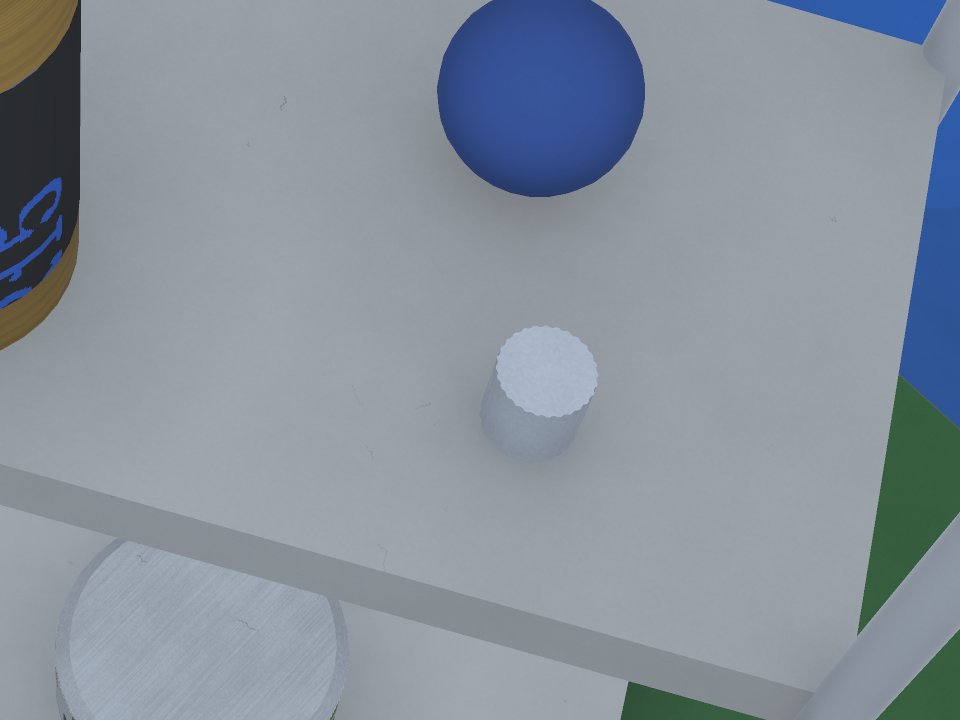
est. distance the cap at (x=538, y=394) to the ball at (x=541, y=94)	56 millimeters
the cap physical width	18 millimeters
range to the ball	416 millimeters
